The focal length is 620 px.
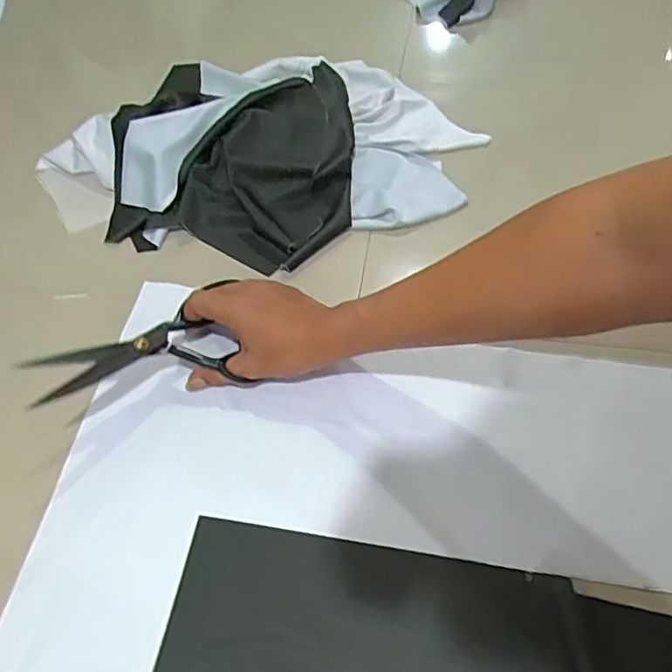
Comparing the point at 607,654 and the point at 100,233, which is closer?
the point at 607,654

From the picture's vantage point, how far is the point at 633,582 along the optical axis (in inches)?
18.00

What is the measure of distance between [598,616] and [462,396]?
0.648 ft

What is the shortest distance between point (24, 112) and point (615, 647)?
2.042 meters

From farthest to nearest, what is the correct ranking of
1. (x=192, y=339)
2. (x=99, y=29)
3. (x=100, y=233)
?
(x=99, y=29) → (x=100, y=233) → (x=192, y=339)

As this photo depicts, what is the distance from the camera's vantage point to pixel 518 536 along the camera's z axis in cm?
47.8

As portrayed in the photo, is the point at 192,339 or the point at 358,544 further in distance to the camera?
the point at 192,339

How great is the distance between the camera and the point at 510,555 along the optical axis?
1.551 ft

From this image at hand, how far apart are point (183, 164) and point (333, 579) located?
448 millimetres

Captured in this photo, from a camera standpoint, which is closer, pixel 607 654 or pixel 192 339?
pixel 607 654

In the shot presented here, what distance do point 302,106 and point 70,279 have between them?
312mm

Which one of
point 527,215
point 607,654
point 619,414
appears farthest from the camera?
point 619,414

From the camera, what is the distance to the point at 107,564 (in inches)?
19.37

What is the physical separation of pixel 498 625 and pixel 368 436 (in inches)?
6.88

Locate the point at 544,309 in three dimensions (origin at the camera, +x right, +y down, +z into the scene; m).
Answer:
(0.130, -0.017, 0.388)

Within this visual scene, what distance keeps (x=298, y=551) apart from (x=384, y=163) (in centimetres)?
43.1

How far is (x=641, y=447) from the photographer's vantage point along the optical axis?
51.9 centimetres

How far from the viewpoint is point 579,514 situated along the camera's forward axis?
48.7 cm

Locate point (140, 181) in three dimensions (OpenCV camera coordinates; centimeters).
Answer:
(-21.0, -16.7, 66.7)

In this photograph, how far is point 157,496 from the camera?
51.7 centimetres

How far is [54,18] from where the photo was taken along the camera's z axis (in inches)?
66.90

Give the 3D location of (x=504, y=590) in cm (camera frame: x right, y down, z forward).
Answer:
(12.6, 19.0, 46.4)

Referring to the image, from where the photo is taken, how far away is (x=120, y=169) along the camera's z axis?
2.235 ft
